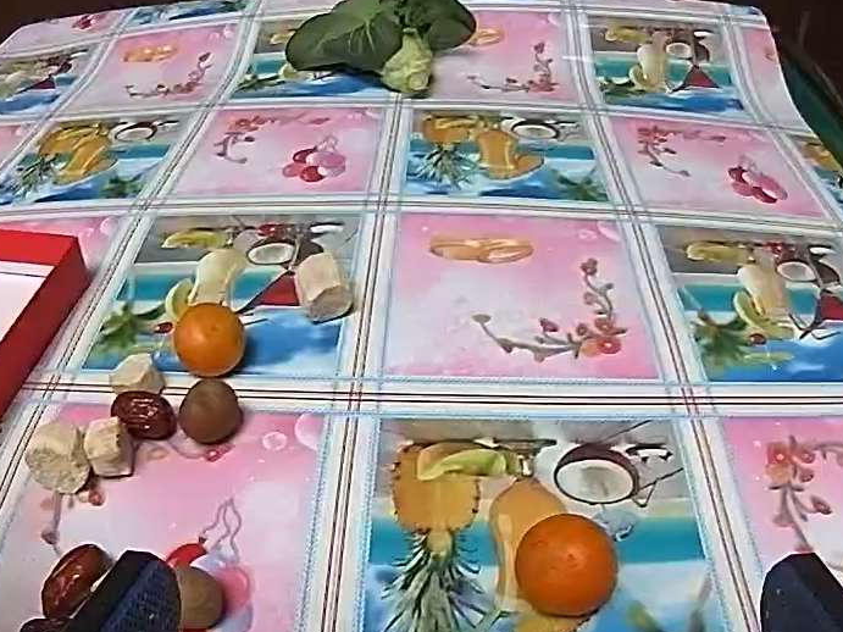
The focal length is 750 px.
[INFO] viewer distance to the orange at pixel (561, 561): 9.0 inches
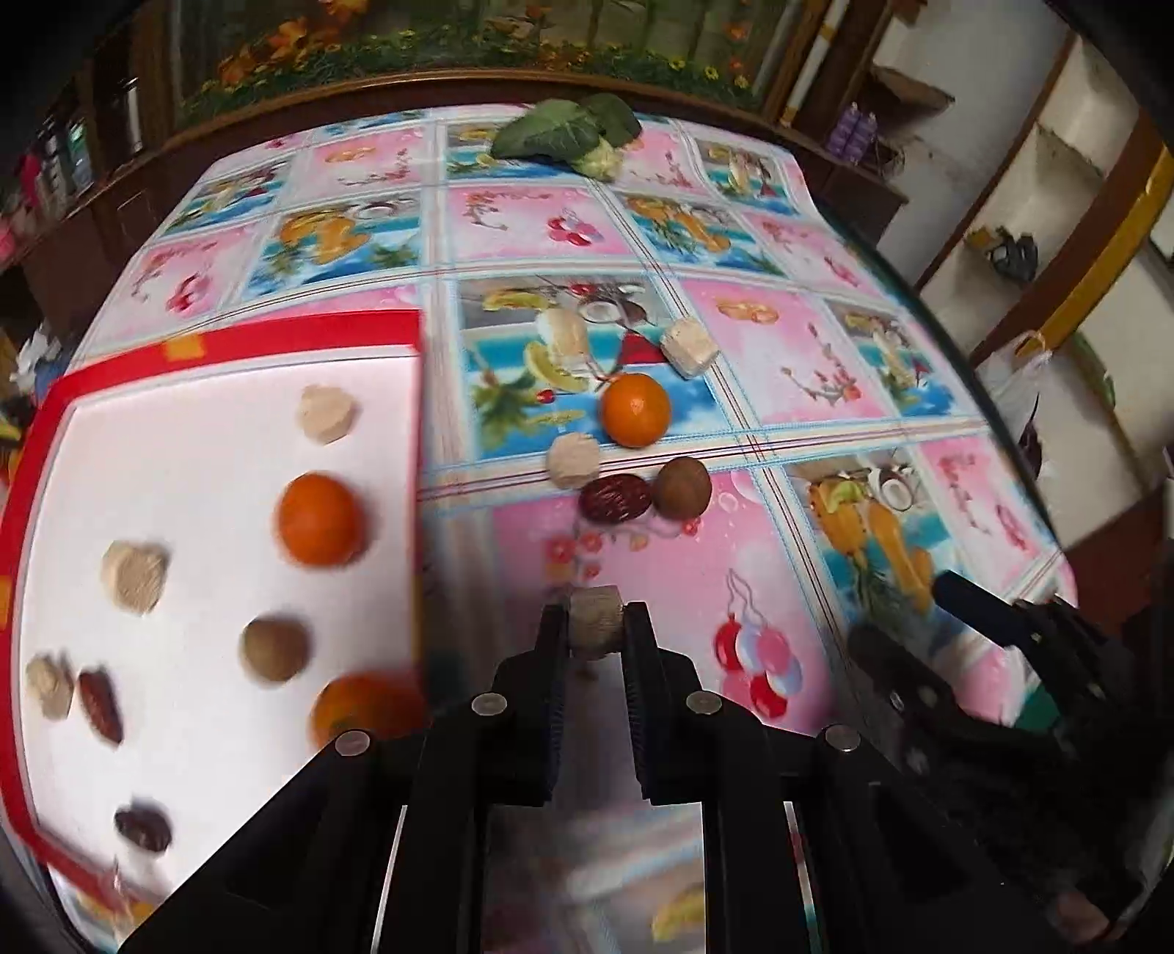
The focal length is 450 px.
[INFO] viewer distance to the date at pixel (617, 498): 6.6 inches
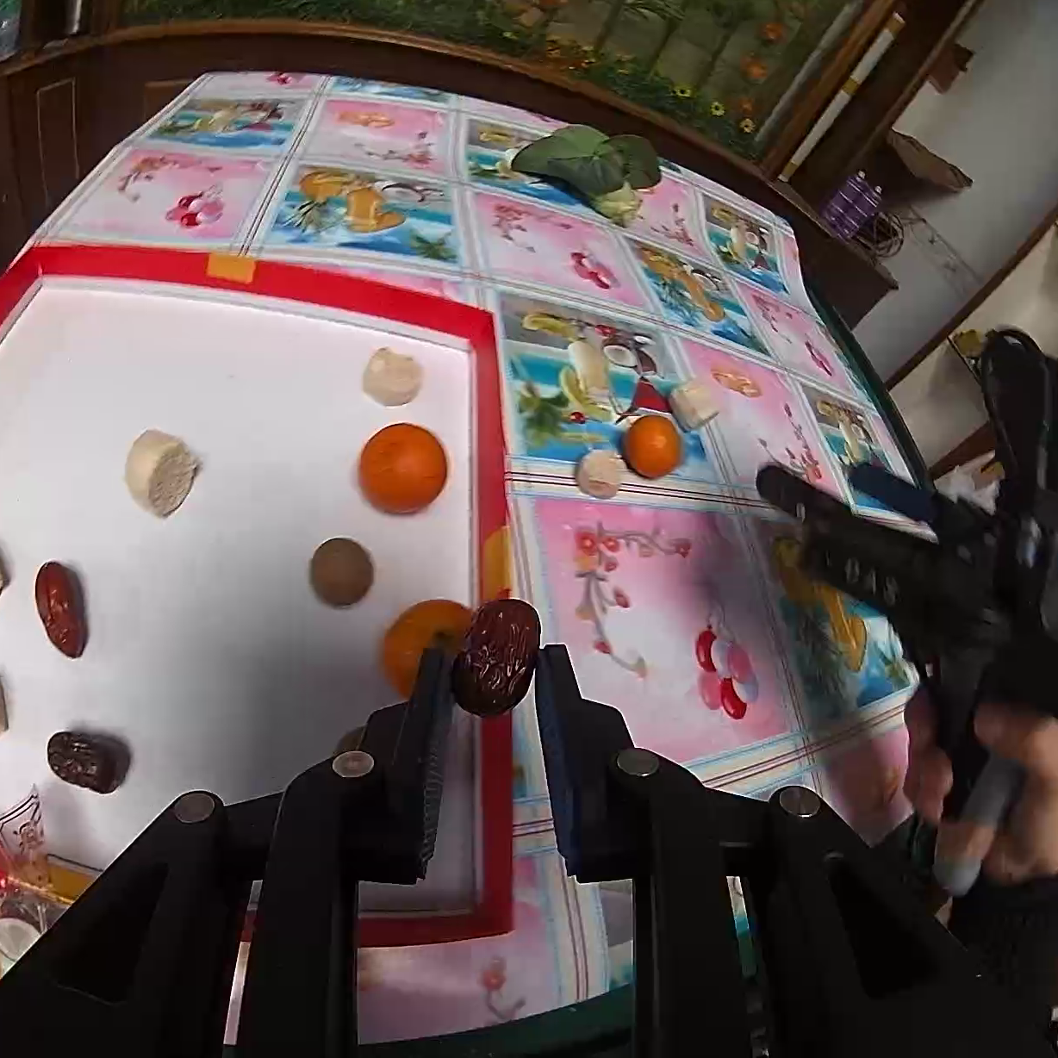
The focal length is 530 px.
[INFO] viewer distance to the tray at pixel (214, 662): 6.0 inches
